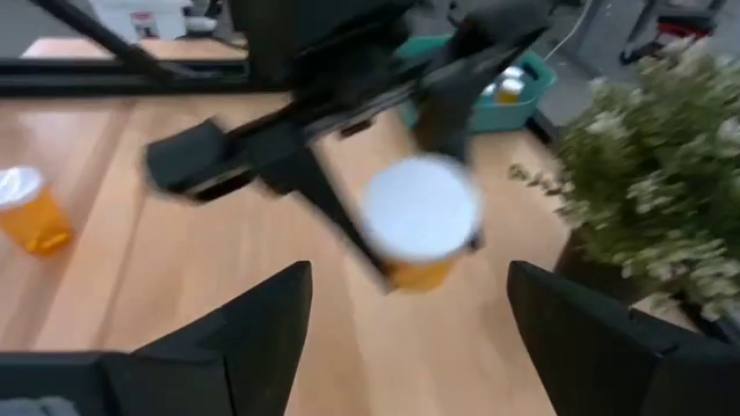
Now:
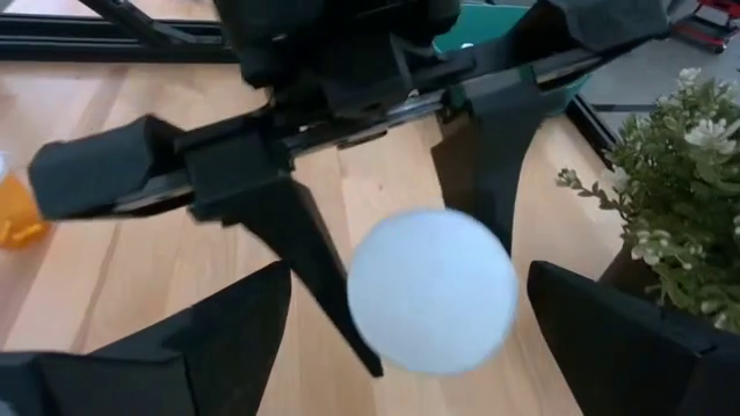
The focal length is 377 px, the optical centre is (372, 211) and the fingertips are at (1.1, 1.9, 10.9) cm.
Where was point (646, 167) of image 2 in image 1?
[576, 157]
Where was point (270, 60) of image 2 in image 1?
[294, 71]
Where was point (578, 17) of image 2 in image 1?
[491, 25]
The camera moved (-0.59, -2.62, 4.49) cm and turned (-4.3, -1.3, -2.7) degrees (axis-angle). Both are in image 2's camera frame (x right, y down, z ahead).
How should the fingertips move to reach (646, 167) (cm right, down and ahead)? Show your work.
Same point in image 1: (576, 157)
Lens distortion: small
Corrected for the turn = (576, 157) rotated by (4.3, 1.3, 2.7) degrees = (593, 137)
Disparity in x = 593 - 646 = -53 px
Pixels from centre = 593 - 372 = 221 px
Depth = (focal length × move right - pixels from centre × move ahead) / disparity = (377 × (-0.59) - 221 × 4.49) / (-53) = (-222.43 - 992.29) / (-53) = -1214.72 / (-53) = 22.9 cm
Right of the camera ≈ 16.9 cm
Down from the camera ≈ -2.7 cm
Offset = (right, down, depth) - fingertips = (16.9, -2.7, 22.9) - (1.1, 1.9, 10.9) = (15.8, -4.6, 12.0) cm
Between the fingers? no
